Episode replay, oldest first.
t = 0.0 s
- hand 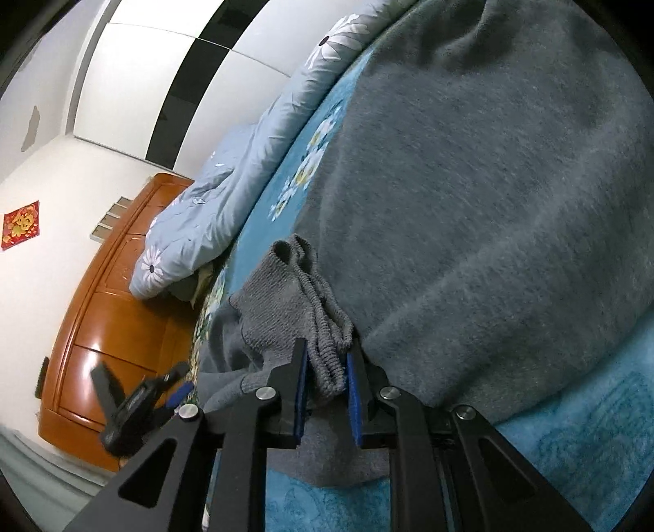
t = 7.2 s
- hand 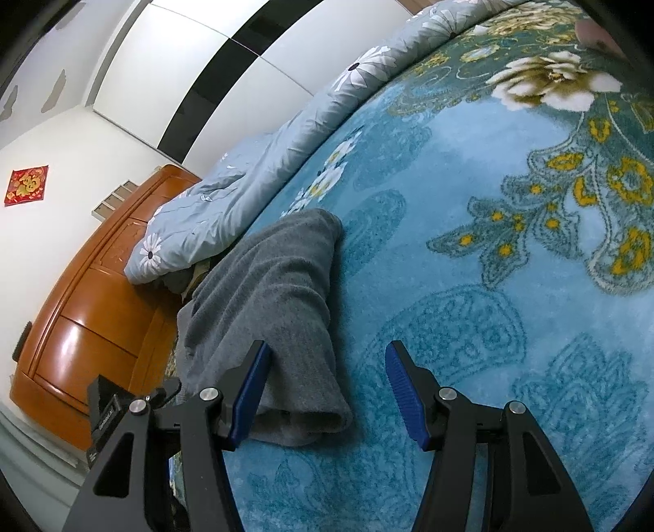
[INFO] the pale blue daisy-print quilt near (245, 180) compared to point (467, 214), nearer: point (467, 214)
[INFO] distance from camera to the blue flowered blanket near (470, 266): 0.122 m
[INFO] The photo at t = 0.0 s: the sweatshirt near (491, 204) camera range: 0.069 m
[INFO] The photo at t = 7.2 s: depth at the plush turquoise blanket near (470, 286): 0.117 m
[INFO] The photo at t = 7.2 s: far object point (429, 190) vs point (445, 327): point (429, 190)
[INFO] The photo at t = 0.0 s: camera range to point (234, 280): 0.528 m
